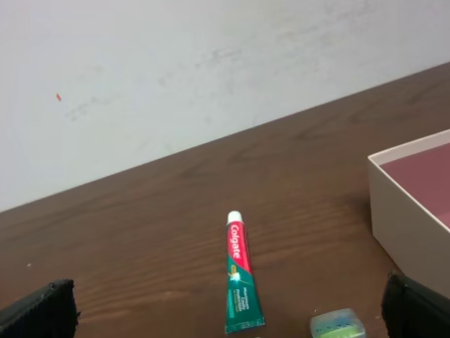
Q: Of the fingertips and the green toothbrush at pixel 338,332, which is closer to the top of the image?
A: the fingertips
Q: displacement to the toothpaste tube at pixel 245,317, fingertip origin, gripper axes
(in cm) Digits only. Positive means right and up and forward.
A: (2.0, -15.4, 12.4)
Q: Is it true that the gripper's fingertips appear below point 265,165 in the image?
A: yes
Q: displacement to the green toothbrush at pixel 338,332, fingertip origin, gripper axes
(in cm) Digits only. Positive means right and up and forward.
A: (8.5, -13.2, 9.2)
